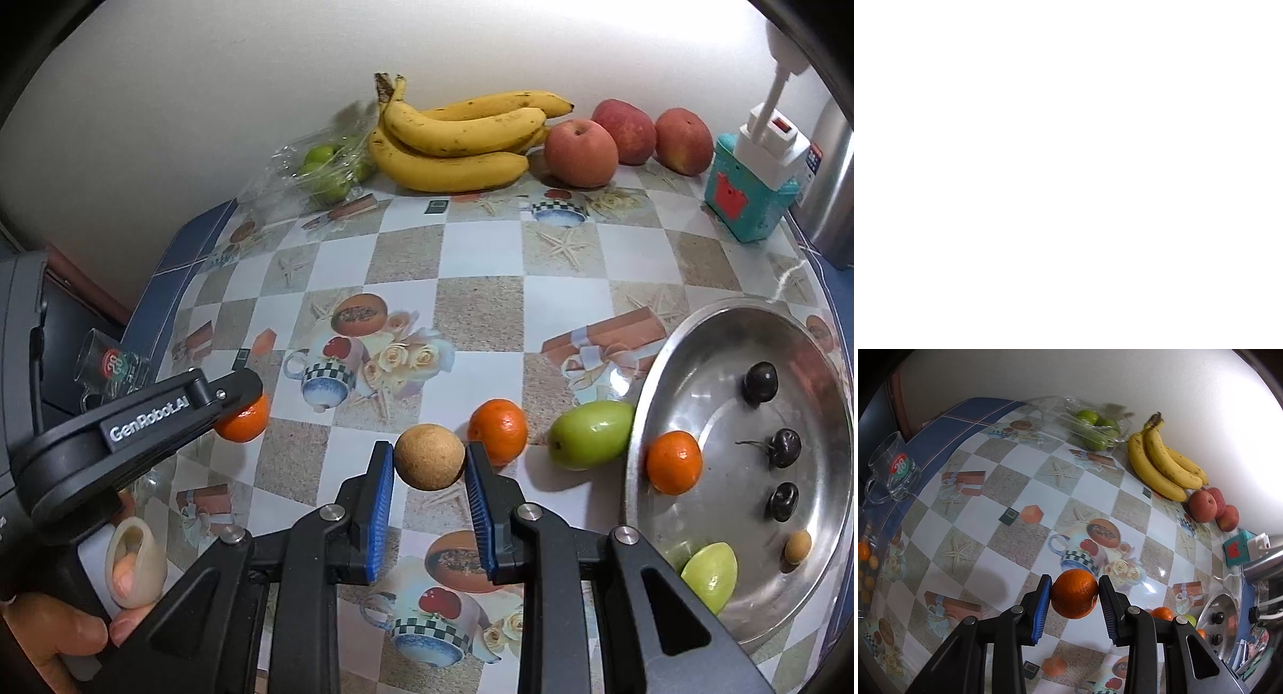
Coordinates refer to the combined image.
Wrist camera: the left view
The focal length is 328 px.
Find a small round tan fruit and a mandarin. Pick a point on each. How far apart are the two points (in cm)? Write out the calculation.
Small round tan fruit: at (431, 457), depth: about 11.0 cm
Mandarin: at (673, 462), depth: about 13.1 cm
Difference across the image: about 13.2 cm
Depth difference = 13.1 - 11.0 = 2.1 cm
Distance = sqrt(difference across the image^2 + depth difference^2) = sqrt(13.2^2 + 2.1^2) = 13.4 cm
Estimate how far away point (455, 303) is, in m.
0.240
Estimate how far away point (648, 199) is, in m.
0.229
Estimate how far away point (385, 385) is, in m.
0.233
